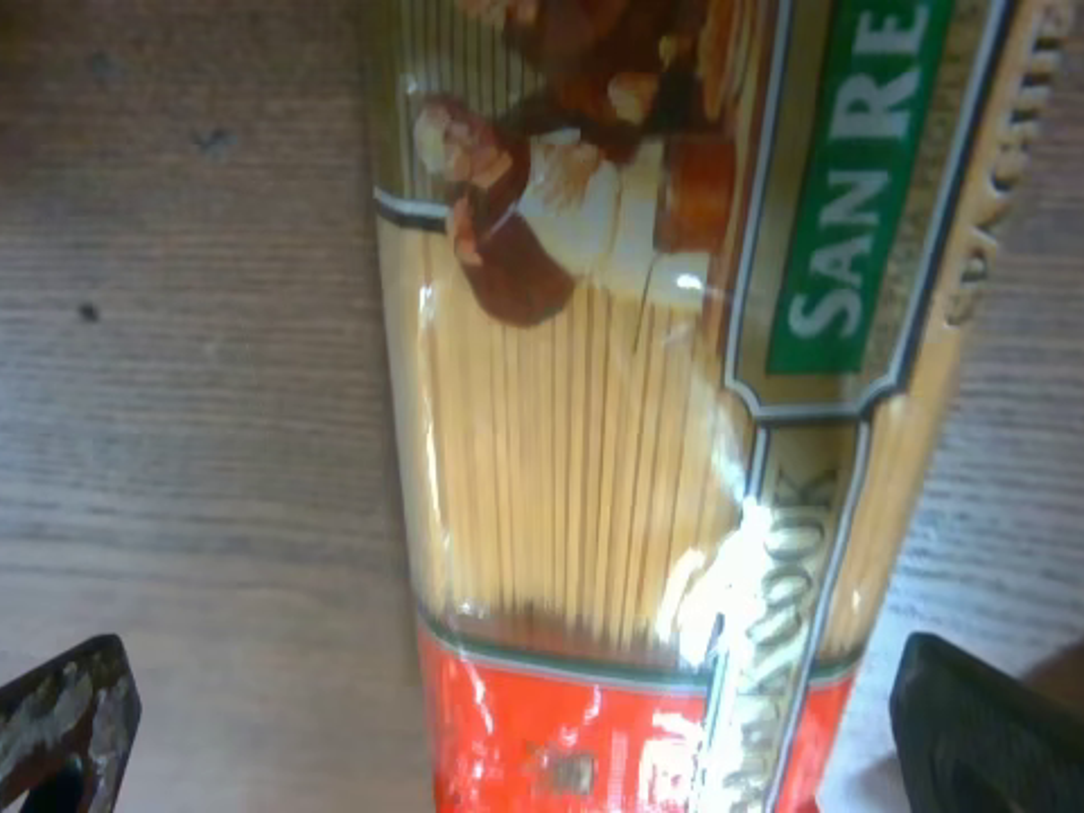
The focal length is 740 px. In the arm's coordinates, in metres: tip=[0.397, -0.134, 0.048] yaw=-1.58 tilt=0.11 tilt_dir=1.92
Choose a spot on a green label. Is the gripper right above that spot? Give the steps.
Green label: pixel (884, 44)
Where the gripper would land: (535, 550)
Error right in the picture ≈ 0.036 m
Error up in the picture ≈ 0.073 m
Picture right, in the arm's axes = (cos(yaw), sin(yaw)) = (cos(-1.58), sin(-1.58)) = (-0.009, -1.000)
Picture up, in the arm's axes = (-sin(yaw), cos(yaw)) = (1.000, -0.009)
Move = error right × picture right + error up × picture up = 0.036 × (-0.009, -1.000) + 0.073 × (1.000, -0.009) = (0.073, -0.037) m
Target = tip + move = (0.397, -0.134) + (0.073, -0.037) = (0.470, -0.171) m
Distance to move = √(0.073² + (-0.037)²) = 0.082 m
Lined up (within 0.02 m)? 0.082 ≥ 0.02, so no
